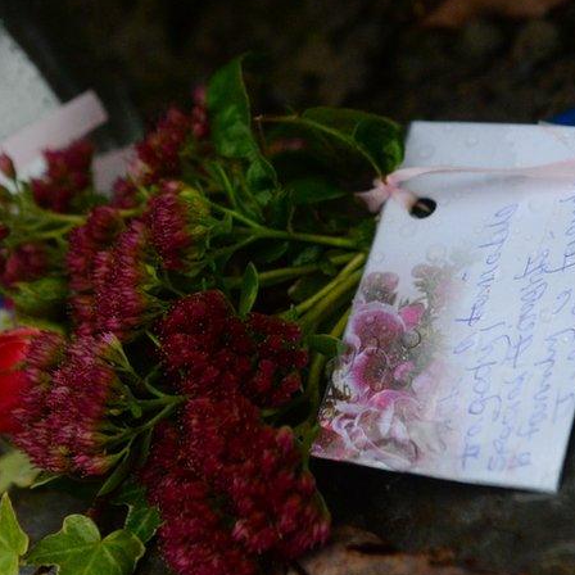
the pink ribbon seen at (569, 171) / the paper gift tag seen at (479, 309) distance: 4.1 cm.
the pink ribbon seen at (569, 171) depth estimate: 40.5 cm.
